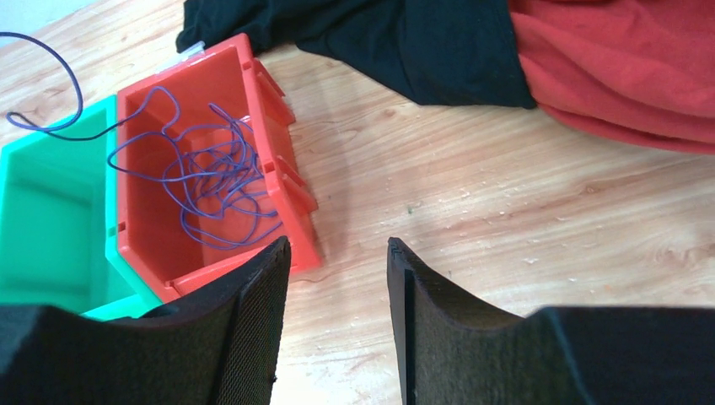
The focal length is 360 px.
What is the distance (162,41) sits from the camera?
42.6 cm

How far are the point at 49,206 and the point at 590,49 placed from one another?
1.394 feet

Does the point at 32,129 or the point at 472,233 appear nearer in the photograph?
the point at 472,233

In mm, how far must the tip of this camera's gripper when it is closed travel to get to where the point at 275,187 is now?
89

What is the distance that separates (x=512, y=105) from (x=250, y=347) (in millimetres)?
242

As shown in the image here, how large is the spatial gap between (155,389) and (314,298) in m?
0.224

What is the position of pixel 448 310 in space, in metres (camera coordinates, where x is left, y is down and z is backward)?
(-0.019, 0.023, -0.075)

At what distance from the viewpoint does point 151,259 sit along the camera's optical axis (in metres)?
0.250

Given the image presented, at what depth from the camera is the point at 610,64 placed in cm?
17.2

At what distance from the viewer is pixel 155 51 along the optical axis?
16.66 inches

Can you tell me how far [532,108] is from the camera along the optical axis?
0.848 feet

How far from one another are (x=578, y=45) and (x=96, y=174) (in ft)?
1.361

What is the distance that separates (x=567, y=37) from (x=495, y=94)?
67 millimetres

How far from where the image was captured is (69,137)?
1.008 ft

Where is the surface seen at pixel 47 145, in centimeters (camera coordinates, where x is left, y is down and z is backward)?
(26.4, -4.7, -30.9)

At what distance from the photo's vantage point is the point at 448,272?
253 mm

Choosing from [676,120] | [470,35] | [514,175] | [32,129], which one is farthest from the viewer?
[32,129]

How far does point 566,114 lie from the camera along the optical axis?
231 mm

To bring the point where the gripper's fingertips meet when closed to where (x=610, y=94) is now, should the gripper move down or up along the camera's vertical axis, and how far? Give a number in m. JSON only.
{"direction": "up", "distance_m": 0.074}

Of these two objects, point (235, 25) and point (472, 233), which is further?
point (235, 25)

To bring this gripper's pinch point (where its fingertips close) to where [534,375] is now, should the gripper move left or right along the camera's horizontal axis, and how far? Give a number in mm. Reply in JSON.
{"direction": "right", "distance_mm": 25}

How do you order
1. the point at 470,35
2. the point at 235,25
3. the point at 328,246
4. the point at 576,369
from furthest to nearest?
the point at 235,25
the point at 328,246
the point at 470,35
the point at 576,369

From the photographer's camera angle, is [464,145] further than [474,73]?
Yes

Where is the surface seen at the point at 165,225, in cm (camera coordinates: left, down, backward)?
(14.5, 1.9, -27.8)

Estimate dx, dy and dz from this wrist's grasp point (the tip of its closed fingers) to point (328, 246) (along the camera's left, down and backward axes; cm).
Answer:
(1.4, 1.7, -13.5)

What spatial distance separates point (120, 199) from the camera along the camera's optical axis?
0.830 ft

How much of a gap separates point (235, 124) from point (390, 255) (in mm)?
253
